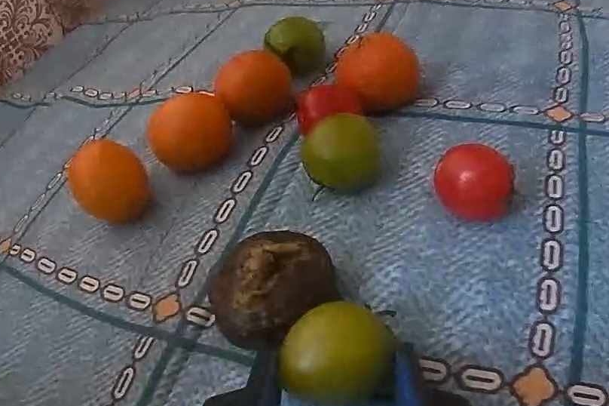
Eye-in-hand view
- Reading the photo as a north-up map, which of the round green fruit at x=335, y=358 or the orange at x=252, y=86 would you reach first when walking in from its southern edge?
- the round green fruit
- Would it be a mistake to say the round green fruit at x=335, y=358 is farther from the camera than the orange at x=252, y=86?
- yes
